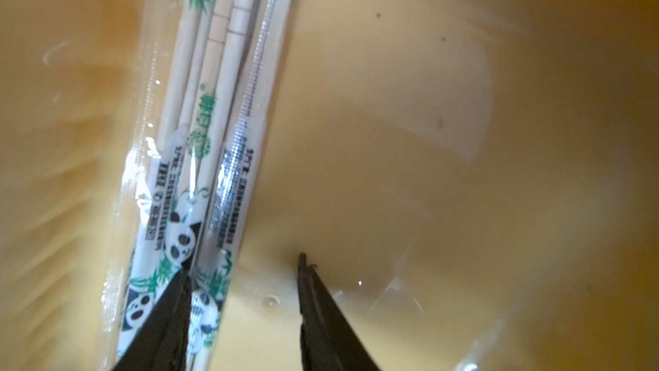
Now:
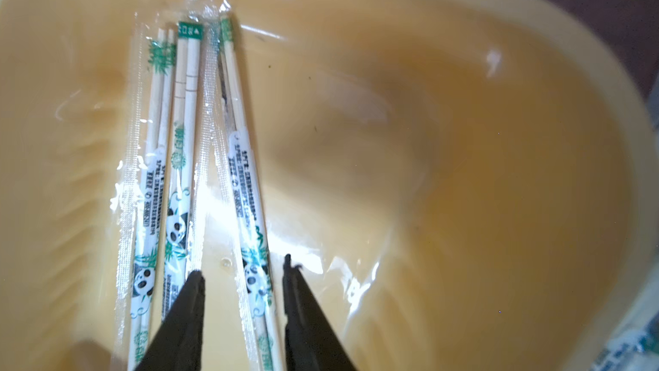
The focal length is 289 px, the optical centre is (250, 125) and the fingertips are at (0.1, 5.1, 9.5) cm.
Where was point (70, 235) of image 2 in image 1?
[51, 250]
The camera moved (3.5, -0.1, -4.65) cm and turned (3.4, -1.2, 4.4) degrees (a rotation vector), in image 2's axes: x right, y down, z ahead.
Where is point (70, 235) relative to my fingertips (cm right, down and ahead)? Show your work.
Same point in image 1: (51, 250)
Lens distortion: small
Corrected for the turn = (51, 250) rotated by (-3.4, 1.2, -4.4) degrees = (65, 284)
Disparity in y = 284 - 235 = 49 px
Pixels from centre = 284 - 125 = 159 px
Depth = (focal length × move down - pixels from centre × move ahead) / disparity = (289 × (-0.1) - 159 × (-4.65)) / 49 = (-28.9 - (-739.35)) / 49 = 710.45 / 49 = 14.5 cm
Right of the camera ≈ -9.0 cm
Down from the camera ≈ 5.2 cm
Offset = (right, down, depth) - fingertips = (-9.0, 5.2, 14.5) - (0.1, 5.1, 9.5) = (-9.1, 0.1, 5.0) cm
If I closed now, would that point be between the fingertips? no
